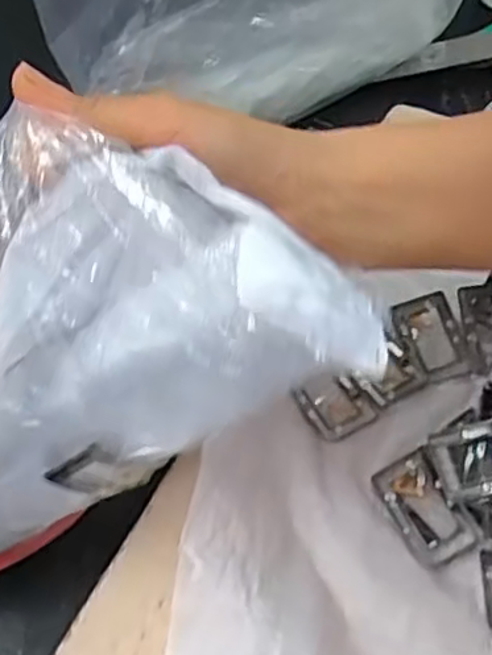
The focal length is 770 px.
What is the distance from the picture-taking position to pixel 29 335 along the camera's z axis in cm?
27.0

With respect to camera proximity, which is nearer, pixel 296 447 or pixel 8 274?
pixel 8 274

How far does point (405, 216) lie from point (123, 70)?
227 mm

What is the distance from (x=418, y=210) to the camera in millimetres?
299

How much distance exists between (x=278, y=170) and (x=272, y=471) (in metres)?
0.140

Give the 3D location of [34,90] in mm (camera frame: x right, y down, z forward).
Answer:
(-71, -80, 247)

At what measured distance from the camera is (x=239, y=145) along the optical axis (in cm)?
27.1

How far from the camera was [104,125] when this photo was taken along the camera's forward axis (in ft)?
0.836

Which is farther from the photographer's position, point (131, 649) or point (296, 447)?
point (296, 447)

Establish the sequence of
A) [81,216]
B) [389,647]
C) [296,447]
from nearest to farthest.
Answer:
[81,216], [389,647], [296,447]

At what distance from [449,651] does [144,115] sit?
234mm

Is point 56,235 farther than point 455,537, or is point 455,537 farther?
point 455,537

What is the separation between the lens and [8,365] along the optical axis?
0.278 meters

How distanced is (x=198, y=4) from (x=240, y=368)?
0.251m

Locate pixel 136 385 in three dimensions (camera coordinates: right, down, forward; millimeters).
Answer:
(-39, 20, 276)

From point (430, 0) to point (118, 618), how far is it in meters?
0.412

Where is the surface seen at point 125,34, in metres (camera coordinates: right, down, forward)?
(-0.071, -0.174, 0.435)

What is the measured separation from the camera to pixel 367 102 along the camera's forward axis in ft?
1.738

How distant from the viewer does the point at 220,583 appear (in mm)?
318

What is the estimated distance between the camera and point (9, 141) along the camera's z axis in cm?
24.9

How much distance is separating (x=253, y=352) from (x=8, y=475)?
0.118 meters

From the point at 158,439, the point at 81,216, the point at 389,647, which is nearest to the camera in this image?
the point at 81,216

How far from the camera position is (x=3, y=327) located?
0.887ft
